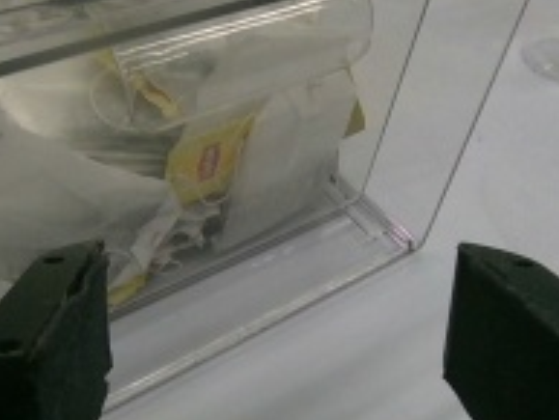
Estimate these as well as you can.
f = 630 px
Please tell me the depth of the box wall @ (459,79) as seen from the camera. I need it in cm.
Close to 18.2 cm.
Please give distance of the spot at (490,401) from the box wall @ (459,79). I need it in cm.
About 11.3 cm apart.
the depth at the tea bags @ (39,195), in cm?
It's 14.0 cm away.
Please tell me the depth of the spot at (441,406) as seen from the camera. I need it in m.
Close to 0.184 m.
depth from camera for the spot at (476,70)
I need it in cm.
Its depth is about 17.9 cm.
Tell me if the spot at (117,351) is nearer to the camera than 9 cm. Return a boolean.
False
